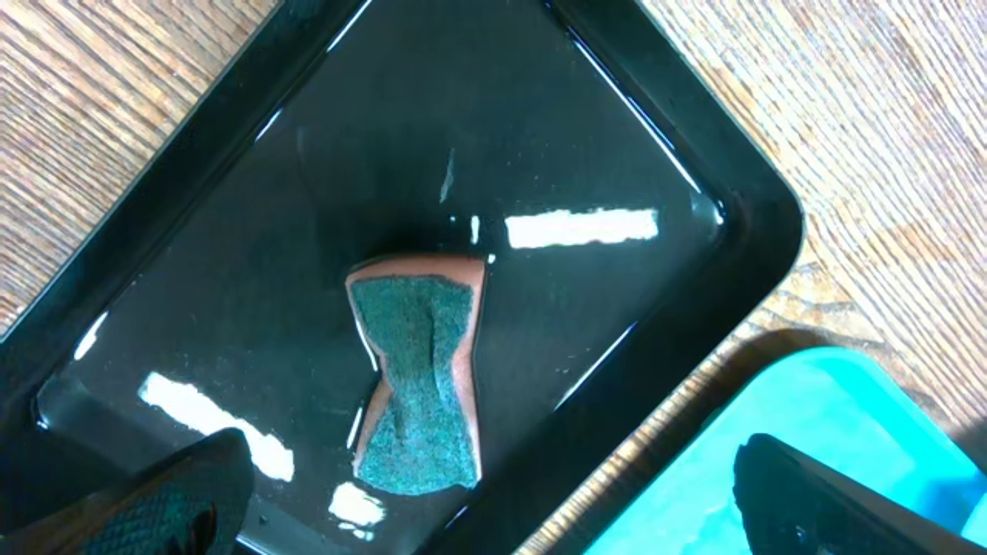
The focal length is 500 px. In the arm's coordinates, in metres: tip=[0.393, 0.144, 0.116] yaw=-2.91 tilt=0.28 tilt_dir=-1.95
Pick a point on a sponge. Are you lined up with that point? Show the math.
Sponge: pixel (412, 292)
Where the gripper would land: (453, 323)
Offset right in the image ≈ -0.014 m
Offset up in the image ≈ 0.011 m
Image right, in the arm's axes = (cos(yaw), sin(yaw)) = (cos(-2.91), sin(-2.91)) = (-0.973, -0.230)
Image up, in the arm's axes = (-sin(yaw), cos(yaw)) = (0.230, -0.973)
Move = offset right × image right + offset up × image up = -0.014 × (-0.973, -0.230) + 0.011 × (0.230, -0.973) = (0.016, -0.007) m
Target = tip + move = (0.393, 0.144) + (0.016, -0.007) = (0.409, 0.137) m
Distance to move = √(0.016² + (-0.007)²) = 0.017 m
Lined up (within 0.02 m)? 0.017 < 0.02, so yes
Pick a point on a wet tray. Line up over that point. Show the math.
Wet tray: pixel (501, 131)
Where the gripper would land: (453, 323)
Offset right in the image ≈ 0.022 m
Offset up in the image ≈ 0.067 m
Image right, in the arm's axes = (cos(yaw), sin(yaw)) = (cos(-2.91), sin(-2.91)) = (-0.973, -0.230)
Image up, in the arm's axes = (-sin(yaw), cos(yaw)) = (0.230, -0.973)
Move = offset right × image right + offset up × image up = 0.022 × (-0.973, -0.230) + 0.067 × (0.230, -0.973) = (-0.006, -0.070) m
Target = tip + move = (0.393, 0.144) + (-0.006, -0.070) = (0.387, 0.074) m
Distance to move = √((-0.006)² + (-0.070)²) = 0.070 m
Lined up already (within 0.02 m)? 0.070 ≥ 0.02, so no
